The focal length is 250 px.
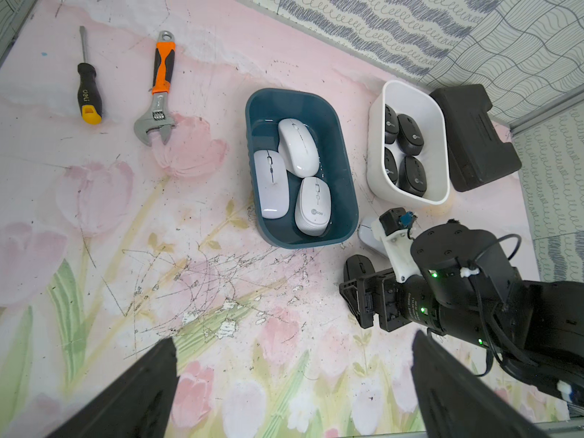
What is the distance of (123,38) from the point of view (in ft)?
1.297

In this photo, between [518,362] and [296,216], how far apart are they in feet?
0.974

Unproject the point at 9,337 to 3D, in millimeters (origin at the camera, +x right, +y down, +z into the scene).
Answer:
(-308, 121, 275)

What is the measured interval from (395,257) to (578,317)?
16.5cm

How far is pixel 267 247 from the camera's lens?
0.395 m

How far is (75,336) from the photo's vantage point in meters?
0.293

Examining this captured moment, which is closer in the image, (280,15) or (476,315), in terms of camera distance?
(476,315)

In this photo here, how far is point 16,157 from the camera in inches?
12.34

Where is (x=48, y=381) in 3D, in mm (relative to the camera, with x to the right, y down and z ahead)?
(-267, 167, 277)

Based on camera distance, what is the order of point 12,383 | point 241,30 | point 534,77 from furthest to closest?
point 534,77
point 241,30
point 12,383

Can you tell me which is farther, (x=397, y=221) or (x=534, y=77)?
(x=534, y=77)

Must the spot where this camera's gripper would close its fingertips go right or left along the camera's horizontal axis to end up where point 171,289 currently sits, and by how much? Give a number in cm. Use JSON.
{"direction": "left", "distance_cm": 16.4}

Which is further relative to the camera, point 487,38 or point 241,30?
point 487,38

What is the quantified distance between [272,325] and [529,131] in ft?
3.125

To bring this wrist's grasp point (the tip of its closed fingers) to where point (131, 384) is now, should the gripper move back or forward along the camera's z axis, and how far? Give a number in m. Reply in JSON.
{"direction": "back", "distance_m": 0.022}

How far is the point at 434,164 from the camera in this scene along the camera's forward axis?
0.524 metres

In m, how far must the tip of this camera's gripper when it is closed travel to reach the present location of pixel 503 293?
0.215

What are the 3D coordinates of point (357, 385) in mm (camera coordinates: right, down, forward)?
(103, 244, 390)

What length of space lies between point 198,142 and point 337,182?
24.0 cm

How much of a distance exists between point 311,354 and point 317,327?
0.120 feet

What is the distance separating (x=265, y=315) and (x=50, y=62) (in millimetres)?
460

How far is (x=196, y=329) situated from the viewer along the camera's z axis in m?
0.335

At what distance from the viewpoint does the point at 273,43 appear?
501mm

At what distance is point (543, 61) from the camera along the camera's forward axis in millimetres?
579

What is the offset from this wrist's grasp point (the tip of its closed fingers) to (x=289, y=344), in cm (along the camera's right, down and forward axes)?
(-0.5, 12.7, 27.4)

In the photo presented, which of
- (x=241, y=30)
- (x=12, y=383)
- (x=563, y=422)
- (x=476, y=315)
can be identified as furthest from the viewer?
(x=563, y=422)

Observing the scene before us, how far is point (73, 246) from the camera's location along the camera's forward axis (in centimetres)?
31.2
